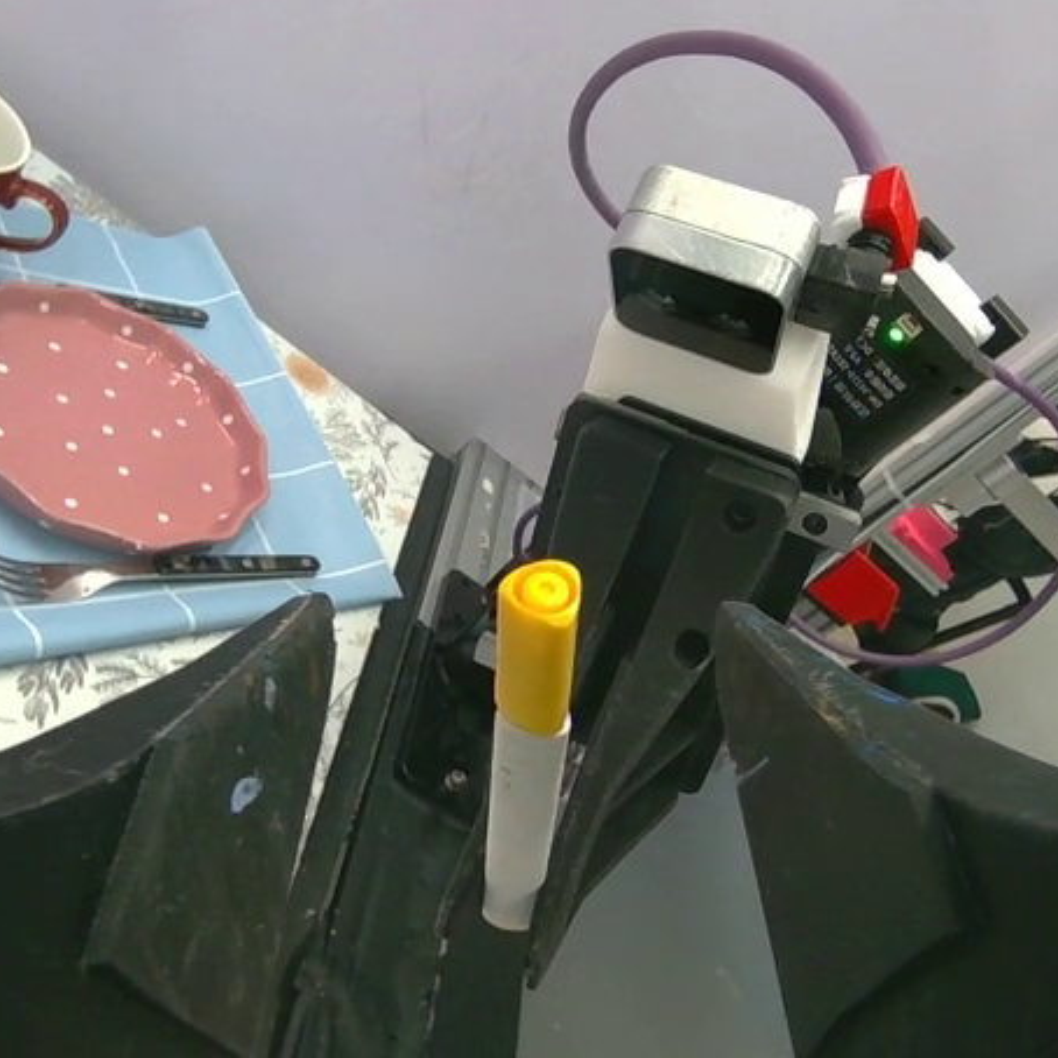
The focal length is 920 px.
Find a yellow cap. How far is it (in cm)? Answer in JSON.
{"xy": [534, 602], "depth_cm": 13.2}
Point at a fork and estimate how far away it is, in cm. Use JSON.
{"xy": [47, 581], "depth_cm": 44.4}
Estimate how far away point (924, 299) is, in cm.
25.8
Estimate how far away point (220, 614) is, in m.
0.500
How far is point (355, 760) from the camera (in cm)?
51.5
